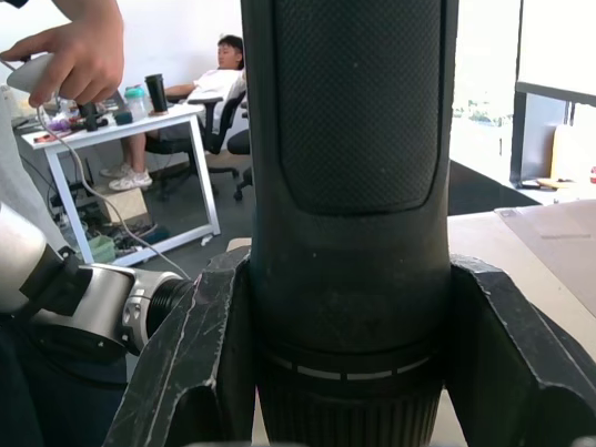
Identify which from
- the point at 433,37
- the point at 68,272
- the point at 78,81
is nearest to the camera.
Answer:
the point at 433,37

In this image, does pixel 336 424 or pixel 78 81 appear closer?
pixel 336 424

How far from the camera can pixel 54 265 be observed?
0.319 metres

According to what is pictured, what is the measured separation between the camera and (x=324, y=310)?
0.071m

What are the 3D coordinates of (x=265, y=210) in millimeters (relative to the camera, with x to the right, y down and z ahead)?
(-5, -2, 70)

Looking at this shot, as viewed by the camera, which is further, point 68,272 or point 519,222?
point 519,222

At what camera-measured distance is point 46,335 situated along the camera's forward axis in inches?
12.46

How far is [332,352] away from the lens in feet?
0.240

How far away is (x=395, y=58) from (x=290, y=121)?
17mm

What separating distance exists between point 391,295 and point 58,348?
32.5 centimetres

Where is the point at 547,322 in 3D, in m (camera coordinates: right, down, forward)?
(0.037, 0.015, 0.063)

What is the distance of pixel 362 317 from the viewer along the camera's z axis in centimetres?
7.1

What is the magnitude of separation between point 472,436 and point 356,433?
2.0 centimetres

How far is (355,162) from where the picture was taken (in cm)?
6.3

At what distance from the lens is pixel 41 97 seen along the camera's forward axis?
46.7 centimetres

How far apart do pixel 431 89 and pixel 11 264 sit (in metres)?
0.311

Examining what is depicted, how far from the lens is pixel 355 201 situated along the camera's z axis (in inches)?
2.53

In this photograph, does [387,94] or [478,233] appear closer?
[387,94]

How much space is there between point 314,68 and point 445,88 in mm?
20

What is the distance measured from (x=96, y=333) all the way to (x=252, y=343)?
10.88 inches

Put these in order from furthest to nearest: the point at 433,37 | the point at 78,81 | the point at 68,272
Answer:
the point at 78,81 > the point at 68,272 > the point at 433,37

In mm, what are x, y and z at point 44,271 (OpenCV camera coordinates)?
(-178, 33, 311)

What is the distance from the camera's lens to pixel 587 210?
59.8 centimetres
